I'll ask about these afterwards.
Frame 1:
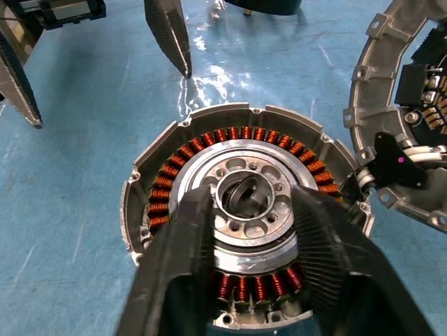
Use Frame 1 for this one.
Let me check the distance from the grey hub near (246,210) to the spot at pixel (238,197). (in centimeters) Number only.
0.6
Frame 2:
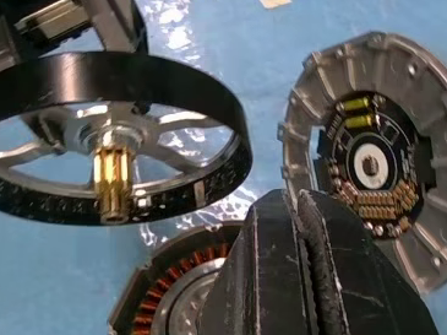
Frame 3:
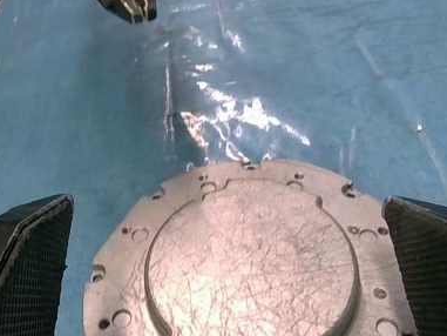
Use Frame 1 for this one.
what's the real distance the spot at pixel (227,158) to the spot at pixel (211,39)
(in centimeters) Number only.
14.0
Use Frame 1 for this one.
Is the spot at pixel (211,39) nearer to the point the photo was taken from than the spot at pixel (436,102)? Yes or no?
no
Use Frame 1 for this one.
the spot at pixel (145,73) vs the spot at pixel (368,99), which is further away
spot at pixel (145,73)
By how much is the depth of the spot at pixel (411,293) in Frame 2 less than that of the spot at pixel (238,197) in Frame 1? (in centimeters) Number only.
4.3
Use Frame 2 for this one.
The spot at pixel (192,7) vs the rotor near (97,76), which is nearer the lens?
rotor near (97,76)
